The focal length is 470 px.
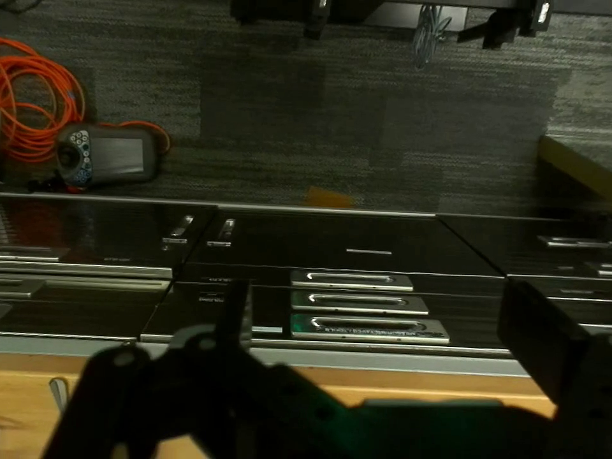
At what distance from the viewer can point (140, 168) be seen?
135.5cm

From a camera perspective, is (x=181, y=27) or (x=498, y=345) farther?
(x=181, y=27)

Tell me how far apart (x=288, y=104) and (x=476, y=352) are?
96.7 cm

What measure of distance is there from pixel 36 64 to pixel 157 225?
680 mm

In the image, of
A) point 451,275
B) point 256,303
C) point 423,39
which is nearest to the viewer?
point 256,303

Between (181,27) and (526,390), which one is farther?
(181,27)

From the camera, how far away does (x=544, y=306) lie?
138 millimetres

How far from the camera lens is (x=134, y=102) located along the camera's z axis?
53.08 inches

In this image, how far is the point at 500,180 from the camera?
4.812 ft

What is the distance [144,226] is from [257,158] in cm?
50.7

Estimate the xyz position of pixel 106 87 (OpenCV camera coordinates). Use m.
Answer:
(-0.577, -0.411, 1.333)

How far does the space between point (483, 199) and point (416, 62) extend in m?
0.62

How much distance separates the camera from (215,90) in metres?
1.35

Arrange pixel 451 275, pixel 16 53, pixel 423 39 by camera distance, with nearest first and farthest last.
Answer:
pixel 451 275 < pixel 423 39 < pixel 16 53

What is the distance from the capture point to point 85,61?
1.31 m

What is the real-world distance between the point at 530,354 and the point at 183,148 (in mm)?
1354

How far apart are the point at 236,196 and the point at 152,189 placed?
25.8 centimetres

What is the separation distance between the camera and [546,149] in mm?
1413

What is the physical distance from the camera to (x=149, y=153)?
1351mm

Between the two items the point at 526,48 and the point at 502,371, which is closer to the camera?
the point at 502,371

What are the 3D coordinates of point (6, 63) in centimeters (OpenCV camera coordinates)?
(-83.5, -46.3, 127.7)

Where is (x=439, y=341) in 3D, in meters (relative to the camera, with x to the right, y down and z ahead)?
(0.173, 0.145, 0.613)

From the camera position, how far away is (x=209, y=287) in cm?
72.8
